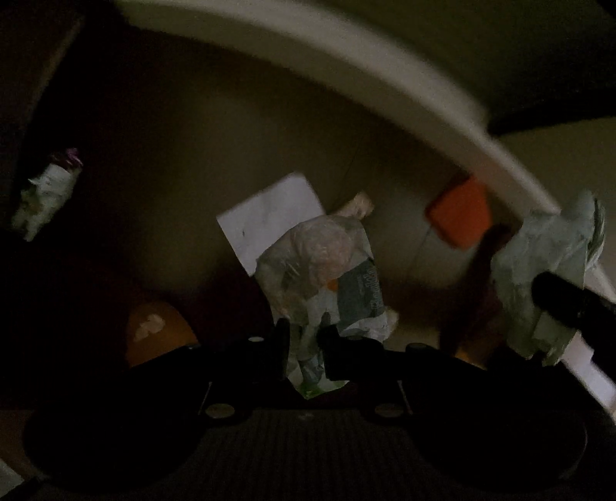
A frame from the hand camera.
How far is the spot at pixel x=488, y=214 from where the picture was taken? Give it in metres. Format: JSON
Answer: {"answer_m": 0.394}
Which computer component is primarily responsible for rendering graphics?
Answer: The graphics processing unit (GPU)
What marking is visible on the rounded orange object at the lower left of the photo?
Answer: It bears a pale, irregular patch.
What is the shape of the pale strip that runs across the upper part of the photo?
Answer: The pale strip is curved like an arc.
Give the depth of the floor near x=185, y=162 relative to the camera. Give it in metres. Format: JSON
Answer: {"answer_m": 0.335}
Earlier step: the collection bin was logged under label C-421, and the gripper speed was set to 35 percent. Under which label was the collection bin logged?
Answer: The collection bin was logged under label C-421.
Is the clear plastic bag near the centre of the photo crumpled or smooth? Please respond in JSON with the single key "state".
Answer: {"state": "crumpled"}
